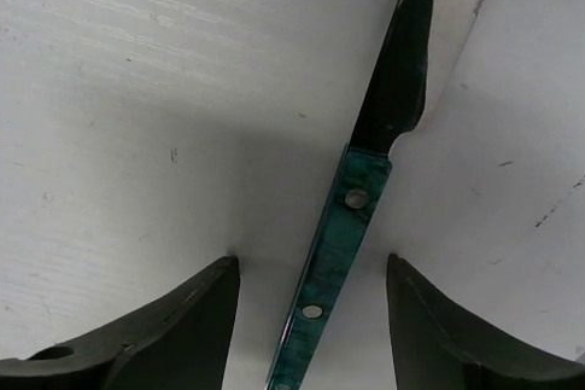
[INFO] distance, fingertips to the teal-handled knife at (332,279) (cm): 0.8
